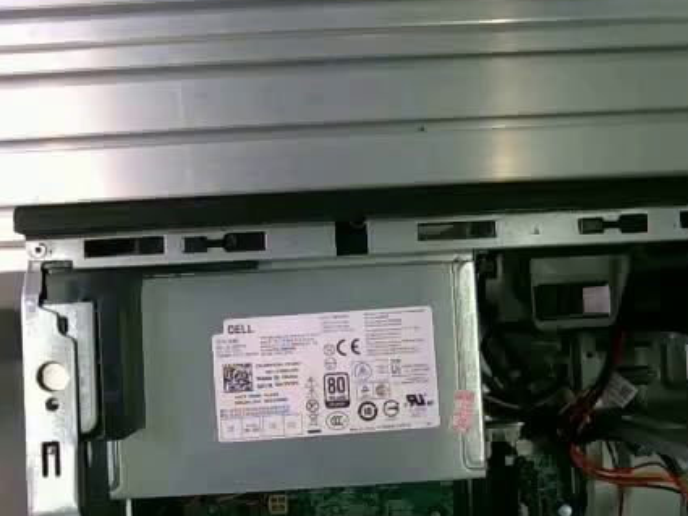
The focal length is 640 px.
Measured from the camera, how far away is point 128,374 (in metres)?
0.209

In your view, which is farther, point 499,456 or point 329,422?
point 499,456

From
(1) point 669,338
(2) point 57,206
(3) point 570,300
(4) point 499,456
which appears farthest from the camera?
(4) point 499,456

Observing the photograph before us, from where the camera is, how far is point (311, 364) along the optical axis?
0.220m

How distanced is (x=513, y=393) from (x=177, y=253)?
22.8 centimetres

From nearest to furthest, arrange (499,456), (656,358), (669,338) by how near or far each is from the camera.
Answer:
(669,338), (499,456), (656,358)

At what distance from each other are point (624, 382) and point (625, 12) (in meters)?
0.232

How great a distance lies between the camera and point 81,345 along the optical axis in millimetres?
201

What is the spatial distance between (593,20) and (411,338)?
0.944ft

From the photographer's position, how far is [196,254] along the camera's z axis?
8.30 inches

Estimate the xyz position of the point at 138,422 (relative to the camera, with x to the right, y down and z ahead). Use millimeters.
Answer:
(-70, 57, 212)

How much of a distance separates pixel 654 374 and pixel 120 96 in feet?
1.166

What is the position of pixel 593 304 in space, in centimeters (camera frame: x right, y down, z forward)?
(8.9, 1.7, 23.6)

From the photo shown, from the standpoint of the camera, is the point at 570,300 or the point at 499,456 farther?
the point at 499,456

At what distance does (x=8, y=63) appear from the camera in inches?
14.82

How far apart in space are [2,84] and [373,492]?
0.325 metres

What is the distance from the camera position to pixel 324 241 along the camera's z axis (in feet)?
0.705

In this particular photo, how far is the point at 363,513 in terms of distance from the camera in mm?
353

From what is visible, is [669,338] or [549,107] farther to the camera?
[549,107]

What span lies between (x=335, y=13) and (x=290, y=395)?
10.48 inches

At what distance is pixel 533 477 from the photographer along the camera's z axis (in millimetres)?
338

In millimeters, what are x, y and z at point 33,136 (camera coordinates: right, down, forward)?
(-186, -73, 374)

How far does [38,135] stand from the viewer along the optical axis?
1.228 ft
